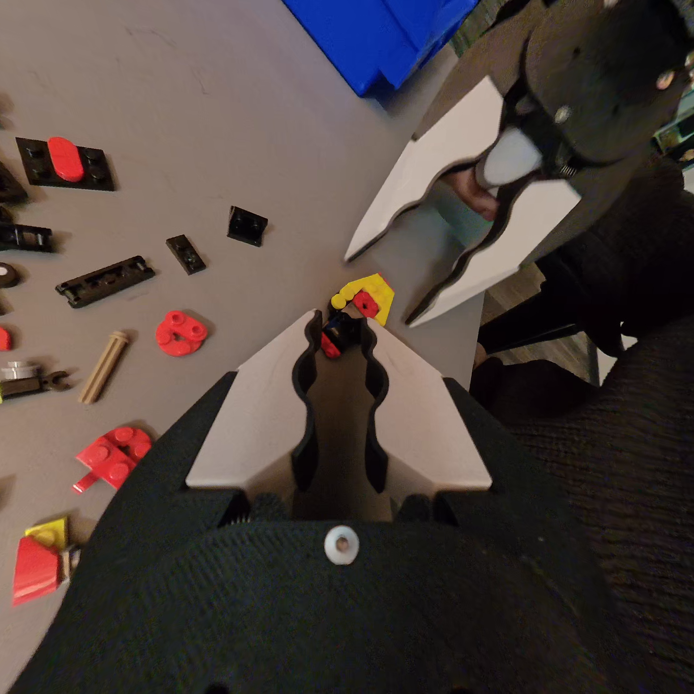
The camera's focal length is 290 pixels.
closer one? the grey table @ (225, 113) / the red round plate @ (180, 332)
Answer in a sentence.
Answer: Checking the grey table @ (225, 113) against the red round plate @ (180, 332), the one with less depth is the red round plate.
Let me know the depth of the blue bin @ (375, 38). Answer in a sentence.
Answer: The depth of the blue bin @ (375, 38) is 0.196 m.
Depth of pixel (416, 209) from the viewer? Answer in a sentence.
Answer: The camera sees pixel (416, 209) at a depth of 0.239 m.
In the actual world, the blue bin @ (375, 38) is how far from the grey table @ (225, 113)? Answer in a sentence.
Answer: The distance from the blue bin @ (375, 38) to the grey table @ (225, 113) is 0.124 m.
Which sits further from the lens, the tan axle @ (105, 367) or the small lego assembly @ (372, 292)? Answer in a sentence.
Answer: Of the small lego assembly @ (372, 292) and the tan axle @ (105, 367), the camera is farther from the small lego assembly.
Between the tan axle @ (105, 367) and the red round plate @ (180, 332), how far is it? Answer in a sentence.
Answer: Measured in 3D, the distance from the red round plate @ (180, 332) to the tan axle @ (105, 367) is 0.026 m.
